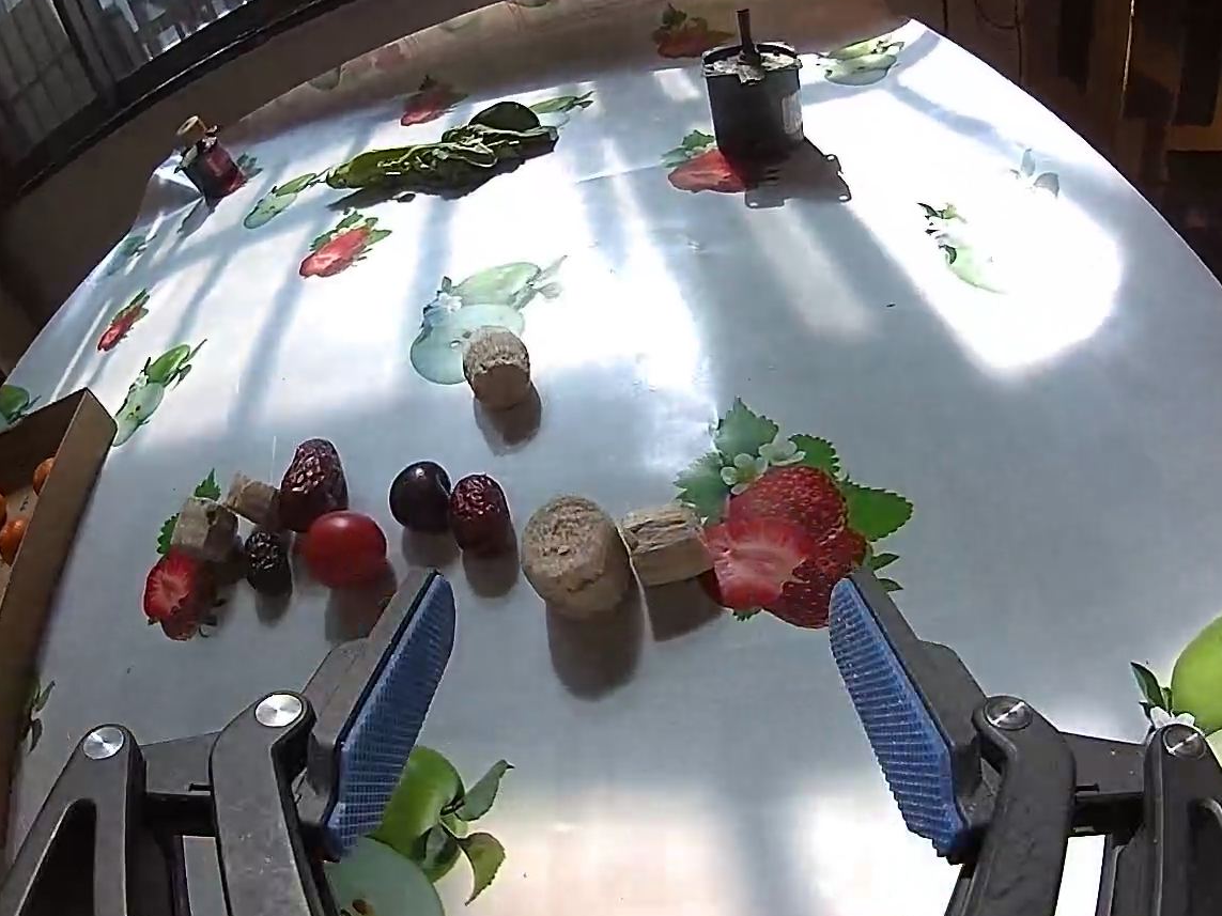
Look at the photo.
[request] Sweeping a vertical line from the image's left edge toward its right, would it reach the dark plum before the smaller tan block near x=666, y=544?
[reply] yes
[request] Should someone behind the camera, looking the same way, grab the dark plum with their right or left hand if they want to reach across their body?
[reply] right
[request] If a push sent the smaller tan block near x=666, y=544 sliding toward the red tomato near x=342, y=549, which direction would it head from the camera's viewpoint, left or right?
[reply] left
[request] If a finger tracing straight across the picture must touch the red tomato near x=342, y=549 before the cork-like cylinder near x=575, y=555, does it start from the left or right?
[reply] left
